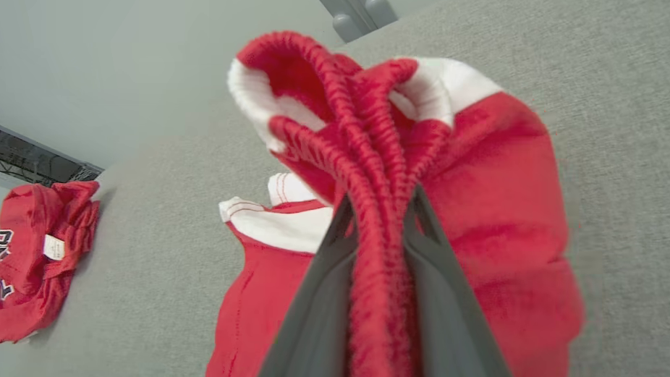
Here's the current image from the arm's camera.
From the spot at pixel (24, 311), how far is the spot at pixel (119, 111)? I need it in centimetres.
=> Estimated: 58.9 cm.
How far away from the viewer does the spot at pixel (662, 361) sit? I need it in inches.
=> Depth: 5.0 in.
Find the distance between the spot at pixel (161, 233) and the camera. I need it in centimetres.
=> Approximately 38.3 cm.
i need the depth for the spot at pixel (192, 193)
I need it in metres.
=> I'd estimate 0.380 m.
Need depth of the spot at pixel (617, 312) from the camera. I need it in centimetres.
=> The depth is 14.1 cm.
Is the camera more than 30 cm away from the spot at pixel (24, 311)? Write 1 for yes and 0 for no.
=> 1
